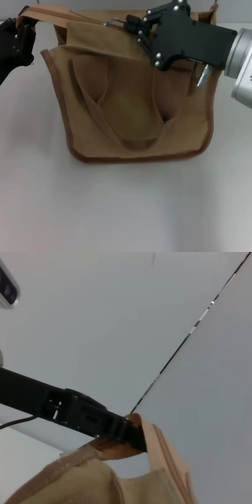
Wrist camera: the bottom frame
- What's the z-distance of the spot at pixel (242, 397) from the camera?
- Around 0.661 m.
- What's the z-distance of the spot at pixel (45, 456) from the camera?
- Around 0.782 m.
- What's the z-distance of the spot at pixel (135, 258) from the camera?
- Around 0.740 m.
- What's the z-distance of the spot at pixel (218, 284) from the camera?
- Around 0.810 m.
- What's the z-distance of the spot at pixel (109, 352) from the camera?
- Around 0.797 m.
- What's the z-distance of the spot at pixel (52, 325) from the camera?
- Around 0.742 m.
